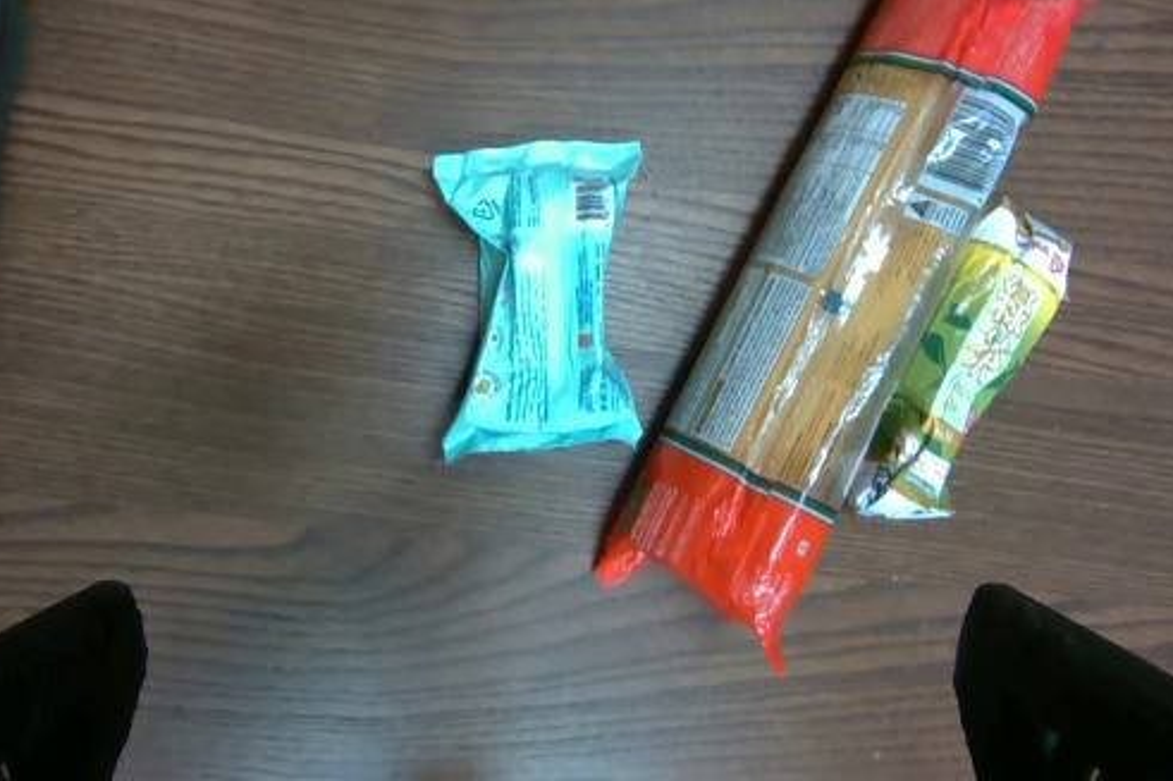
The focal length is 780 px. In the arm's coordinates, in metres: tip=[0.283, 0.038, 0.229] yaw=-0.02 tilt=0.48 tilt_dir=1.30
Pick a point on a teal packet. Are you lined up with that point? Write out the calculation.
Teal packet: pixel (538, 194)
Where the gripper would land: (465, 441)
Gap right in the image ~ 0.027 m
Gap up in the image ~ 0.097 m
Image right, in the arm's axes = (cos(yaw), sin(yaw)) = (cos(-0.02), sin(-0.02)) = (1.000, -0.020)
Image up, in the arm's axes = (-sin(yaw), cos(yaw)) = (0.020, 1.000)
Move = gap right * image right + gap up * image up = 0.027 * (1.000, -0.020) + 0.097 * (0.020, 1.000) = (0.029, 0.096) m
Target = tip + move = (0.283, 0.038) + (0.029, 0.096) = (0.312, 0.134) m
Distance to move = sqrt(0.029**2 + 0.096**2) = 0.100 m
Lined up (within 0.02 m)? 0.100 >= 0.02, so no
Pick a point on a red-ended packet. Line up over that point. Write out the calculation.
Red-ended packet: pixel (729, 514)
Where the gripper would land: (465, 441)
Gap right in the image ~ 0.101 m
Gap up in the image ~ -0.026 m
Image right, in the arm's axes = (cos(yaw), sin(yaw)) = (cos(-0.02), sin(-0.02)) = (1.000, -0.020)
Image up, in the arm's axes = (-sin(yaw), cos(yaw)) = (0.020, 1.000)
Move = gap right * image right + gap up * image up = 0.101 * (1.000, -0.020) + (-0.026) * (0.020, 1.000) = (0.100, -0.028) m
Target = tip + move = (0.283, 0.038) + (0.100, -0.028) = (0.383, 0.010) m
Distance to move = sqrt(0.100**2 + (-0.028)**2) = 0.104 m
Already lined up (within 0.02 m)? 0.104 >= 0.02, so no
